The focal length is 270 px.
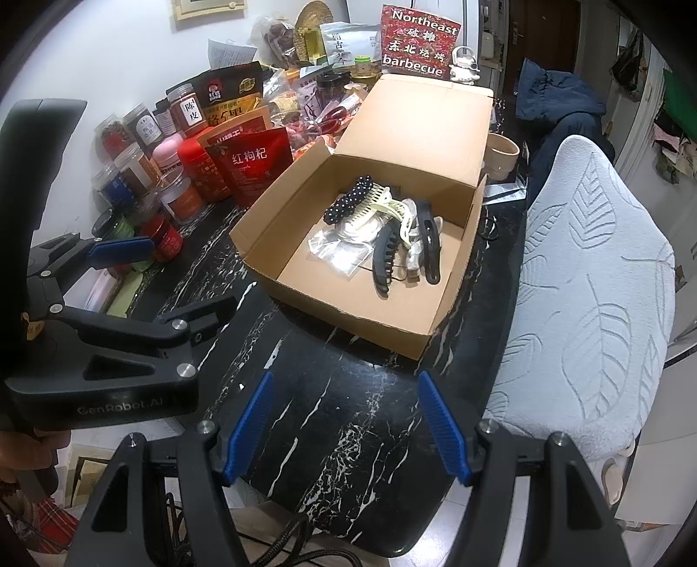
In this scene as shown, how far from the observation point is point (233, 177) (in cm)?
42.3

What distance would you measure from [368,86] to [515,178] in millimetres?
427

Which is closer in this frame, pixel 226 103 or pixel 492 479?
pixel 492 479

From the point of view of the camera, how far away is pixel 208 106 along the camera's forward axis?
420mm

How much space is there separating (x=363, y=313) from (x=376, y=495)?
0.235m

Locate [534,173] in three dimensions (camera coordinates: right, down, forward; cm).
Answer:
(39.5, -26.4, 40.9)

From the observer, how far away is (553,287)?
0.292 metres

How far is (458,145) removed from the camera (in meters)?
0.338

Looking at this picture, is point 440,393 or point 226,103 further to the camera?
point 226,103

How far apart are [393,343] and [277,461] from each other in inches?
8.11

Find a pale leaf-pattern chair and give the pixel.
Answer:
(584, 279)

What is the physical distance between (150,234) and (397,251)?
45.5 cm

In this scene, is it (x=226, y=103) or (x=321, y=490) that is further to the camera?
(x=226, y=103)

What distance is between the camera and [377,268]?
0.361m

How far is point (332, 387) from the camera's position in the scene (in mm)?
319

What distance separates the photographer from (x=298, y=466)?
0.278 m

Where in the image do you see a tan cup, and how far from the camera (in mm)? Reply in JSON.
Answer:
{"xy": [503, 155], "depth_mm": 388}

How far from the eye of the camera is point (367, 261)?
15.39 inches

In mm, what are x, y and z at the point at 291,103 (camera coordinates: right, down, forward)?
(-139, -508, 545)
